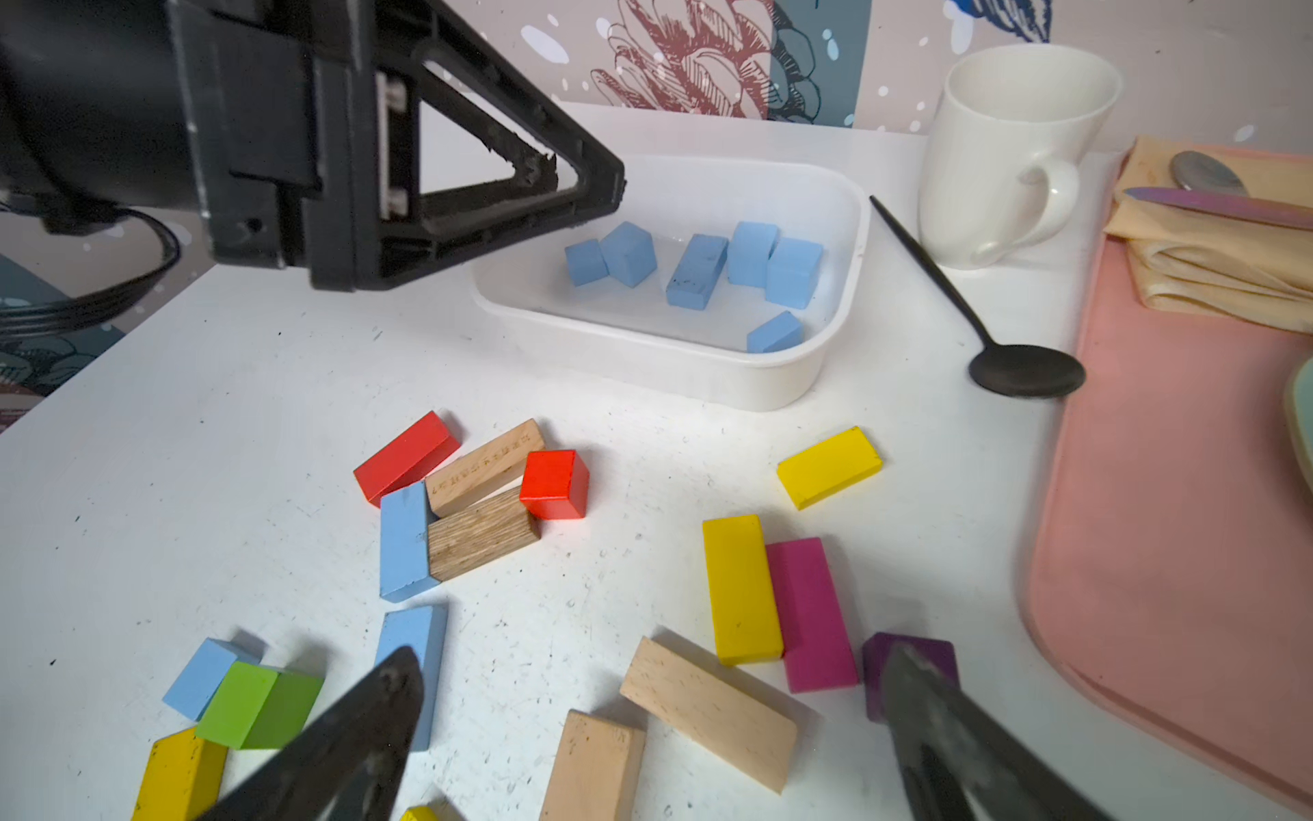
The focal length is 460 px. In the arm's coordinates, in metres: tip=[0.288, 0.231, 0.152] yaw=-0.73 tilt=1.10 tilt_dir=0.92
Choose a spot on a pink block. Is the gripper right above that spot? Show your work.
Pink block: pixel (818, 651)
Where the gripper would land: (699, 721)
Error right in the image ≈ 0.054 m
Error up in the image ≈ 0.024 m
Image right, in the arm's axes = (cos(yaw), sin(yaw)) = (cos(-0.73), sin(-0.73)) = (0.745, -0.667)
Image up, in the arm's axes = (-sin(yaw), cos(yaw)) = (0.667, 0.745)
Move = error right × image right + error up × image up = 0.054 × (0.745, -0.667) + 0.024 × (0.667, 0.745) = (0.056, -0.018) m
Target = tip + move = (0.288, 0.231) + (0.056, -0.018) = (0.344, 0.213) m
Distance to move = √(0.056² + (-0.018)²) = 0.059 m
Lined up (within 0.02 m)? 0.059 ≥ 0.02, so no
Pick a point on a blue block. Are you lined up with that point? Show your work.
Blue block: pixel (189, 696)
Where the gripper would land: (699, 721)
Error right in the image ≈ -0.266 m
Error up in the image ≈ 0.010 m
Image right, in the arm's axes = (cos(yaw), sin(yaw)) = (cos(-0.73), sin(-0.73)) = (0.745, -0.667)
Image up, in the arm's axes = (-sin(yaw), cos(yaw)) = (0.667, 0.745)
Move = error right × image right + error up × image up = -0.266 × (0.745, -0.667) + 0.010 × (0.667, 0.745) = (-0.192, 0.185) m
Target = tip + move = (0.288, 0.231) + (-0.192, 0.185) = (0.096, 0.416) m
Distance to move = √((-0.192)² + 0.185²) = 0.267 m
Lined up (within 0.02 m)? 0.267 ≥ 0.02, so no
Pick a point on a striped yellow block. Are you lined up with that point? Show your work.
Striped yellow block: pixel (745, 620)
Where the gripper would land: (699, 721)
Error right in the image ≈ 0.023 m
Error up in the image ≈ 0.034 m
Image right, in the arm's axes = (cos(yaw), sin(yaw)) = (cos(-0.73), sin(-0.73)) = (0.745, -0.667)
Image up, in the arm's axes = (-sin(yaw), cos(yaw)) = (0.667, 0.745)
Move = error right × image right + error up × image up = 0.023 × (0.745, -0.667) + 0.034 × (0.667, 0.745) = (0.040, 0.010) m
Target = tip + move = (0.288, 0.231) + (0.040, 0.010) = (0.328, 0.241) m
Distance to move = √(0.040² + 0.010²) = 0.041 m
Lined up (within 0.02 m)? 0.041 ≥ 0.02, so no
